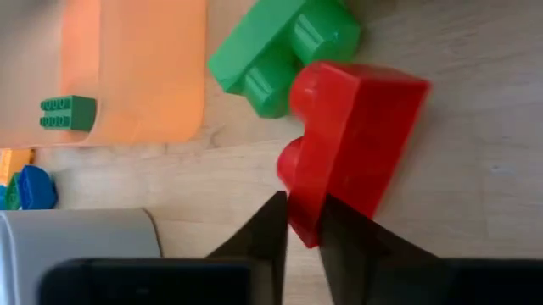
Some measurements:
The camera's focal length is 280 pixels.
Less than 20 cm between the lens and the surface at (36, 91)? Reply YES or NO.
NO
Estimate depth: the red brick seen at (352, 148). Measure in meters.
about 0.085 m
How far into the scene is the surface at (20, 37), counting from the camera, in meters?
about 0.402 m
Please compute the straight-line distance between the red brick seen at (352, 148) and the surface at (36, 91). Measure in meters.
about 0.444 m
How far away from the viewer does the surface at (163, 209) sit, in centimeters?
about 20.0 cm
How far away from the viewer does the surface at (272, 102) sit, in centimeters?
about 12.1 cm
